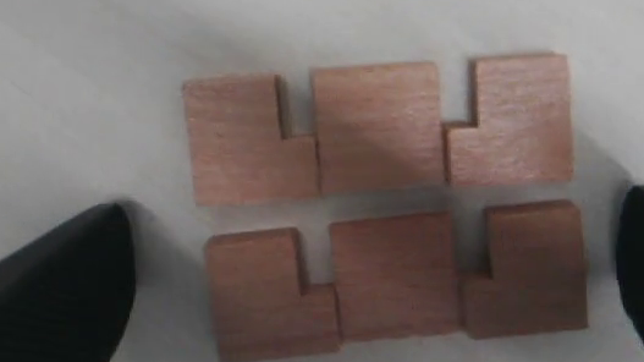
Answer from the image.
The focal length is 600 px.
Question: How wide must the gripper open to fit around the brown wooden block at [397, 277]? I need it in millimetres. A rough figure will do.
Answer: 25 millimeters.

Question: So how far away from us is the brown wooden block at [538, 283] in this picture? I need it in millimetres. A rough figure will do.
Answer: 121 millimeters.

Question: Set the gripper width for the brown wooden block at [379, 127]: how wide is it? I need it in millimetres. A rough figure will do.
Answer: 24 millimeters.

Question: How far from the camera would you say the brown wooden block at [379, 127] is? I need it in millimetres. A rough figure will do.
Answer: 119 millimeters.

